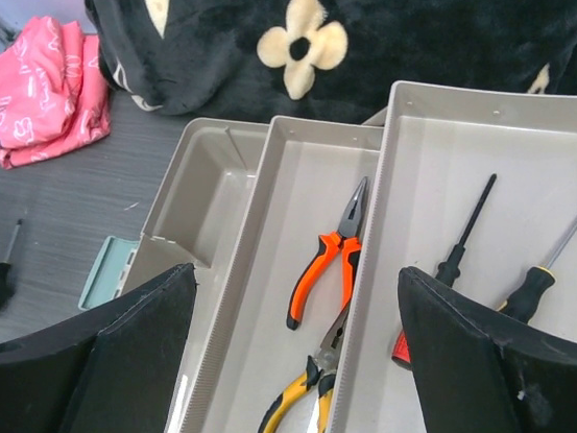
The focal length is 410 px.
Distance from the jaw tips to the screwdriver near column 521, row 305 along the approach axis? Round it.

For the fingertips to be even with the screwdriver near column 521, row 305, the arm must advance 2 inches.

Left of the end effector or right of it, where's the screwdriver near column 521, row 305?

Aligning the TCP with the screwdriver near column 521, row 305 requires a shift to the right.

